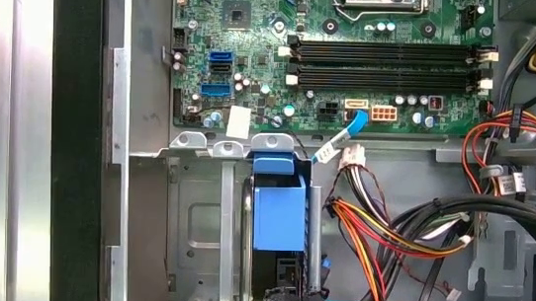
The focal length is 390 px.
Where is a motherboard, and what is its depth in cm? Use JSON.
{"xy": [312, 22], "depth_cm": 30.3}
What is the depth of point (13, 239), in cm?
32.2
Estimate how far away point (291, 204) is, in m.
0.164
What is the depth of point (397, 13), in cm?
30.2
